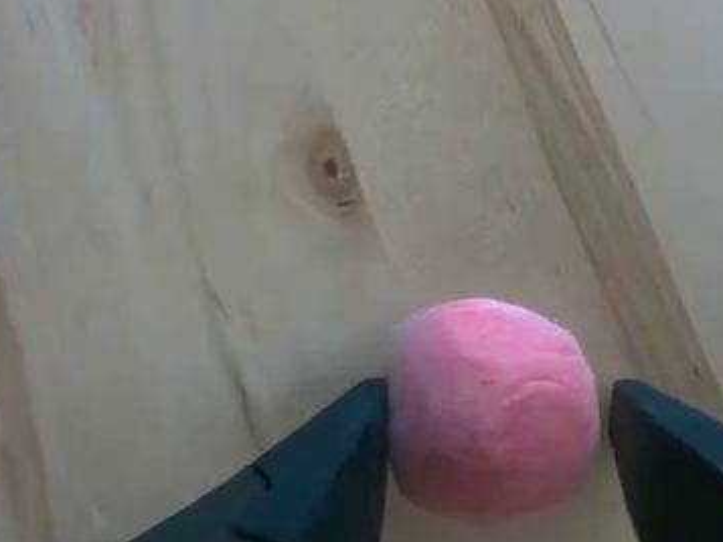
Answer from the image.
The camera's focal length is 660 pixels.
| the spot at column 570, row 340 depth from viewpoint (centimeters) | 10.5 |
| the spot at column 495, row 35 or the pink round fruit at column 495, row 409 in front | pink round fruit at column 495, row 409 |
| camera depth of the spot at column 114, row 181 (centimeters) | 12.3 |
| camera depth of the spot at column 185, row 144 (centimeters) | 12.2 |
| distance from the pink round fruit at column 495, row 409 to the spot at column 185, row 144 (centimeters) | 7.1 |
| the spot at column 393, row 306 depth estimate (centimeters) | 11.4 |
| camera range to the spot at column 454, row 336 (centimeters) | 10.2 |
